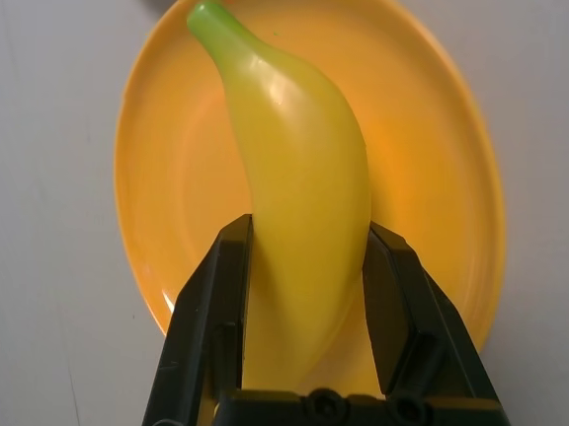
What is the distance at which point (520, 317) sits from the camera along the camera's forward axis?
0.126 meters

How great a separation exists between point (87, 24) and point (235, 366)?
0.256 m

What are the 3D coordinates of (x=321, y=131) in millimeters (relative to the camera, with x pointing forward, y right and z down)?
(103, 10, -21)

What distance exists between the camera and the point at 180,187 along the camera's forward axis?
208mm

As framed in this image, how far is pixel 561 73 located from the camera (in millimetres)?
111

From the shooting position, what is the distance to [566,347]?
120 mm

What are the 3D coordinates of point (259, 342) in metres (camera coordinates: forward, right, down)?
(0.125, -0.008, 0.042)

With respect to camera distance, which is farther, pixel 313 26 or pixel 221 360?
pixel 313 26

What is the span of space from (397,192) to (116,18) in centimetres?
19.7

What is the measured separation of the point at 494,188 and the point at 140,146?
170mm

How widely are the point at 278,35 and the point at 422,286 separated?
114 mm

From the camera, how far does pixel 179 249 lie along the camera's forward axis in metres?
0.217

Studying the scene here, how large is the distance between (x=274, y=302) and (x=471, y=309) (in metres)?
0.067

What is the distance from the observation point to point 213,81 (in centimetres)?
18.2

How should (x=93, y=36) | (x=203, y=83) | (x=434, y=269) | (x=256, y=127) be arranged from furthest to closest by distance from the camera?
(x=93, y=36), (x=203, y=83), (x=434, y=269), (x=256, y=127)

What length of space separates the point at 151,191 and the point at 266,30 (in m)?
0.108

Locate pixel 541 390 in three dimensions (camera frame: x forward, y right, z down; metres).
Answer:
(0.125, 0.082, 0.056)

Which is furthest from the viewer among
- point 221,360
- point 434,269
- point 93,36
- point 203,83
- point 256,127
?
point 93,36

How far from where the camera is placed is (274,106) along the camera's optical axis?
10.4 cm

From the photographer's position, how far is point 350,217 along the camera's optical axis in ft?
0.354

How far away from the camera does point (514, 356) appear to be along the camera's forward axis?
5.07 inches

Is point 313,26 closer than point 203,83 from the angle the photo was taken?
Yes

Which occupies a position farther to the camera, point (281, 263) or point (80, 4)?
point (80, 4)
